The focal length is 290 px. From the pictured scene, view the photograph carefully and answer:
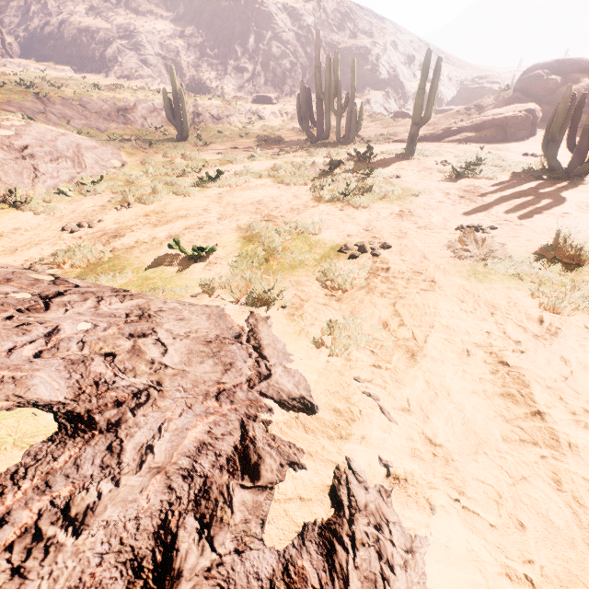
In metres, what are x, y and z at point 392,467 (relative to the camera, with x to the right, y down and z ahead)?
(0.58, 1.02, 1.74)

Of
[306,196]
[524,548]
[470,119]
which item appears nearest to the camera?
[524,548]

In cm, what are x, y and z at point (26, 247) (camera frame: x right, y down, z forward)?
(-519, -92, 570)

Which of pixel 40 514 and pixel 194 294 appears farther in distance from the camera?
pixel 194 294

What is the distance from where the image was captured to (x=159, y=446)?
1166mm

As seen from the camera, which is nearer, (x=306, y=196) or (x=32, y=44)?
(x=306, y=196)

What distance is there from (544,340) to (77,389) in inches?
152

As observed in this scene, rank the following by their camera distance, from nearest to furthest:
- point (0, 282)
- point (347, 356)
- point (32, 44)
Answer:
point (0, 282), point (347, 356), point (32, 44)

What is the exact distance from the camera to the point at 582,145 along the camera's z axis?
8.30 metres

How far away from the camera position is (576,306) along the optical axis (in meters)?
3.32

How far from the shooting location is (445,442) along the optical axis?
6.45ft

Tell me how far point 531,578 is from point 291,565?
3.90ft

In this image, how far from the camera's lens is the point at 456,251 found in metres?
4.42

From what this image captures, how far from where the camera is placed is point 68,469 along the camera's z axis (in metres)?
0.93

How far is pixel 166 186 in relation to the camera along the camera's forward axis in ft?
32.7

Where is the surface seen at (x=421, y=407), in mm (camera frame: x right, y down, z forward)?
(964, 852, 2227)

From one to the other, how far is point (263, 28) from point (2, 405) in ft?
197

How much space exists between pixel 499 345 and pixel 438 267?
1720mm

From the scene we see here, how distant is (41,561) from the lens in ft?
2.41

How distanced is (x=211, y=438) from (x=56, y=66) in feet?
197

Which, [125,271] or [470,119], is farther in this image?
[470,119]

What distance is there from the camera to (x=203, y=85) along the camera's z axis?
133ft

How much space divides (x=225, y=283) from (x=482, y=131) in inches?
696
